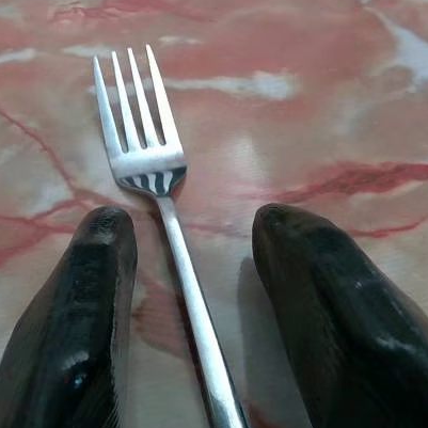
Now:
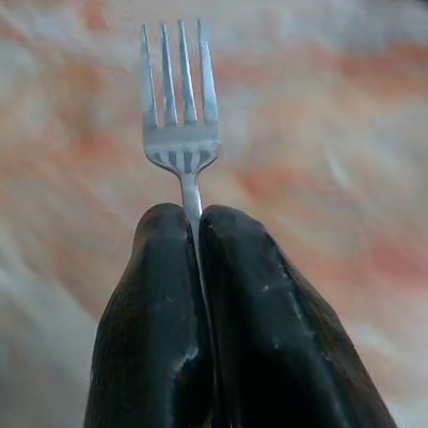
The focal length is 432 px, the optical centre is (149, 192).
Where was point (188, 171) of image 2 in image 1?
moved
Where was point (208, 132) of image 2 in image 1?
moved
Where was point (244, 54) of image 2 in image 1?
out of view
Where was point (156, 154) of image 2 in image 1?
moved
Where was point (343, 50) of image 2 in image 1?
out of view
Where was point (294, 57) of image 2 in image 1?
out of view
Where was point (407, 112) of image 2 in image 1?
out of view
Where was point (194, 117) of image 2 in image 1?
moved
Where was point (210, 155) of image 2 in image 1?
moved
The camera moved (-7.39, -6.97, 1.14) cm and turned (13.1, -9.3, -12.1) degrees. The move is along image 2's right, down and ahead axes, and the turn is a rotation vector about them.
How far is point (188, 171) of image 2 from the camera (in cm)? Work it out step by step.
In image 1: it moved, so can't triangulate
Depth ≈ 12.1 cm
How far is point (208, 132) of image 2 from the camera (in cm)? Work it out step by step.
In image 1: it moved, so can't triangulate
Depth ≈ 12.7 cm
